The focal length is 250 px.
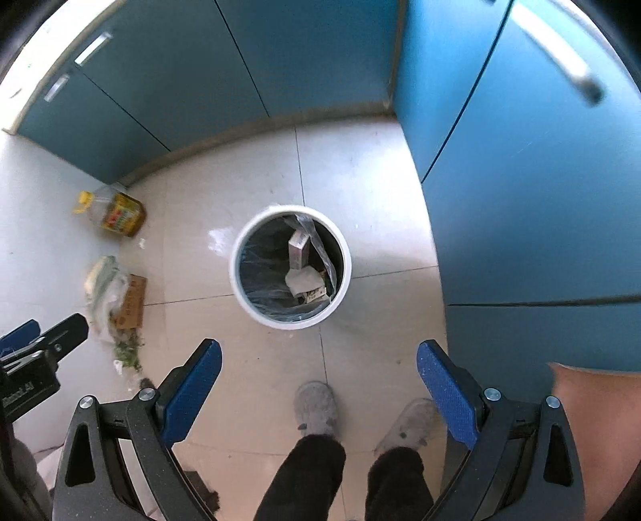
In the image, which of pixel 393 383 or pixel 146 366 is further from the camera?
pixel 146 366

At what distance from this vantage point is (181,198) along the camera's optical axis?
0.84 metres

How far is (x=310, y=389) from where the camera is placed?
69.3cm

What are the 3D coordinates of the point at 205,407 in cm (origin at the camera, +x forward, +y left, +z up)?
(74.7, 41.6, -49.4)

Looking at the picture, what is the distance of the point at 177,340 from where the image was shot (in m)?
0.78

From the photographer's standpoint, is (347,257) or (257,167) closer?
(347,257)

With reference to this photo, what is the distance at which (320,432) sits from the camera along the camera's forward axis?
60.7 centimetres

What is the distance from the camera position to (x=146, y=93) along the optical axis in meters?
0.44

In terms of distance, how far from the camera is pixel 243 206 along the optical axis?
0.80 metres

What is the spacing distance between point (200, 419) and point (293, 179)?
93.2 cm

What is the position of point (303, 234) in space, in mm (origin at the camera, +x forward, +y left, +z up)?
(533, 34, 82)

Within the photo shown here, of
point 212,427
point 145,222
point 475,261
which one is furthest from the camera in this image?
point 145,222

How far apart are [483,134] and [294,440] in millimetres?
938

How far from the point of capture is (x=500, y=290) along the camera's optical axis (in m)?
0.32

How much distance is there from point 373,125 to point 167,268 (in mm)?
922

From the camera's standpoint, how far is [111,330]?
655 millimetres

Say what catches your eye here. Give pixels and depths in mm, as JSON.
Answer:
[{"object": "white round trash bin", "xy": [291, 268], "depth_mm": 658}]

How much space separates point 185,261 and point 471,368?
924 millimetres
